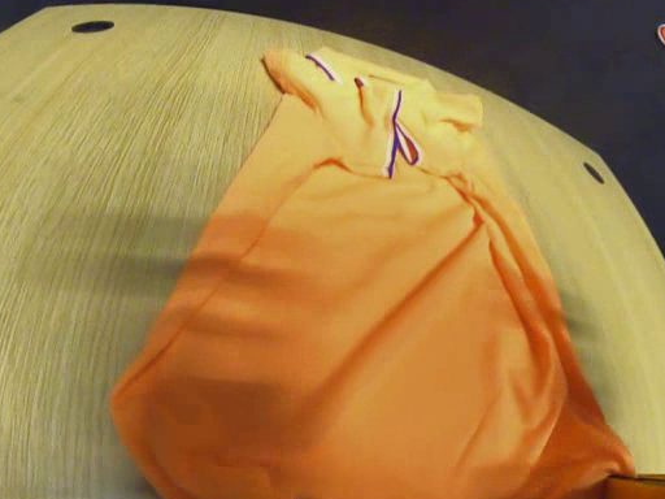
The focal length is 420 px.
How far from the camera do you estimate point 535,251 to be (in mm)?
363

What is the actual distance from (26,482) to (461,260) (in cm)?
32.2

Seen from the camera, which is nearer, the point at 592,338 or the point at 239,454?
the point at 239,454

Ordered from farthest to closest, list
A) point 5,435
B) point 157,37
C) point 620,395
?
point 157,37 > point 620,395 > point 5,435

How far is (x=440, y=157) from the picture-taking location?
40.5cm

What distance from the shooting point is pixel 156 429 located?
0.507ft

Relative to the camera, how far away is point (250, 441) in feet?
0.547

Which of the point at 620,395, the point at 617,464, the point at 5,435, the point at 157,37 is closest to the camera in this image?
the point at 5,435

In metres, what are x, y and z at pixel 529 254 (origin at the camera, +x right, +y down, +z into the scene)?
(0.178, -0.004, 0.349)

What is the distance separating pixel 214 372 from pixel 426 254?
184 mm

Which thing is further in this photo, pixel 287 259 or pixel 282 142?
pixel 282 142

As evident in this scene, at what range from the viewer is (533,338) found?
0.934 feet

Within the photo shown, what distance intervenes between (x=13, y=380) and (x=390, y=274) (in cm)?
23.4

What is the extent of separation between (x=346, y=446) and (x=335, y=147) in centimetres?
26.8

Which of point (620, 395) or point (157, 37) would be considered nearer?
point (620, 395)

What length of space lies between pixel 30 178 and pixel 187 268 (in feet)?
0.472

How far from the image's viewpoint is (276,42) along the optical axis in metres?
0.516

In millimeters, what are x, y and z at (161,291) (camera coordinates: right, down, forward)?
(-92, 23, 210)

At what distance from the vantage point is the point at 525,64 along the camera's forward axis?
64.4 centimetres

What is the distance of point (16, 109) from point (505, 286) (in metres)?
0.449

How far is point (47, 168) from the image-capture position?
239 millimetres

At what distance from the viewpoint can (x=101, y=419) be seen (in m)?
0.153

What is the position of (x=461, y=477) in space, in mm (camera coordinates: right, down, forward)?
(78, 138, 191)
